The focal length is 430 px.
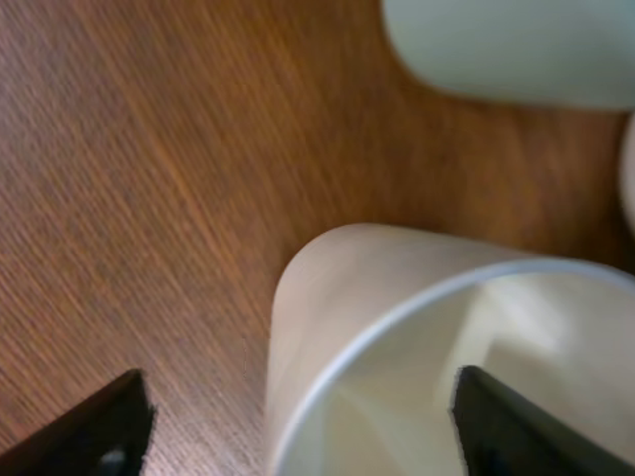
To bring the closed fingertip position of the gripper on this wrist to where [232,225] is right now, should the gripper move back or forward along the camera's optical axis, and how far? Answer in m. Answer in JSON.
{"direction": "forward", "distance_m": 0.040}

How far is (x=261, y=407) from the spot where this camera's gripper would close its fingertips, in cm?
6.3

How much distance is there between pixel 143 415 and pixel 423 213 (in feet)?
0.34

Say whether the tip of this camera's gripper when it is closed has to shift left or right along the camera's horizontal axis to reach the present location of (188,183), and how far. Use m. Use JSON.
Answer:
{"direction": "left", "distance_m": 0.036}

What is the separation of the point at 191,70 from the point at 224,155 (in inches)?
1.01

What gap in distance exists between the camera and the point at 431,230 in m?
0.15

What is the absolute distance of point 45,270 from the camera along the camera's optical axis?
0.13 metres

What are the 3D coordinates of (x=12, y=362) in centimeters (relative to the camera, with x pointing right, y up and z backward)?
(-9.6, -3.9, -13.2)

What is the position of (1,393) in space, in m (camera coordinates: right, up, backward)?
(-0.101, -0.050, -0.133)

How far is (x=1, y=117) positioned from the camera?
11.7 cm

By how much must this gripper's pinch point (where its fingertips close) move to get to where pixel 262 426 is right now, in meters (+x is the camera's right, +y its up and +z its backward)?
(-0.016, -0.033, -0.057)

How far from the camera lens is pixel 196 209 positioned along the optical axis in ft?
0.43

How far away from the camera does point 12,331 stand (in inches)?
5.11

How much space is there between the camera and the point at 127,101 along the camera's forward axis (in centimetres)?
12.2

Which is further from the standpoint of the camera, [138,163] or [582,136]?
[582,136]

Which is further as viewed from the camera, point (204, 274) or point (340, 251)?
point (204, 274)

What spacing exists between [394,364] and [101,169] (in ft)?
0.38

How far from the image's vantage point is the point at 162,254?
13.3 cm

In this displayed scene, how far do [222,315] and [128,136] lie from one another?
0.06 m

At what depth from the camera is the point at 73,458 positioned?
64 mm

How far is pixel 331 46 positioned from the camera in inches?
5.08

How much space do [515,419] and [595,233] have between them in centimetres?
11.8

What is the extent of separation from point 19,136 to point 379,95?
10.6 centimetres

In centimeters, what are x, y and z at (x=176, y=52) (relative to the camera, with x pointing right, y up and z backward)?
(-4.0, 5.3, -12.2)
